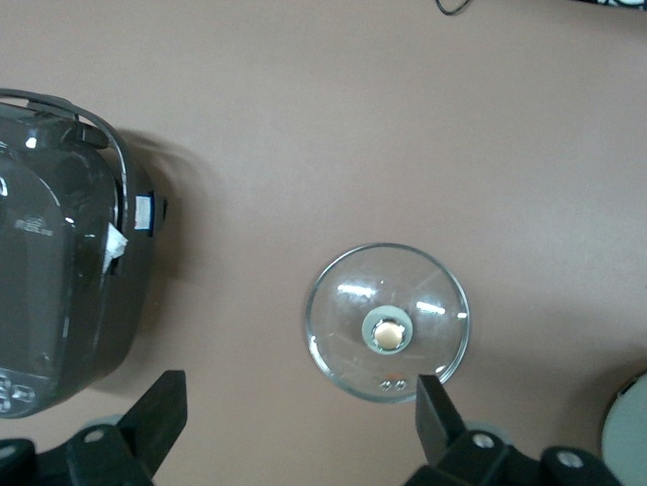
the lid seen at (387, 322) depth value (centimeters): 53
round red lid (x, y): can't see any round red lid
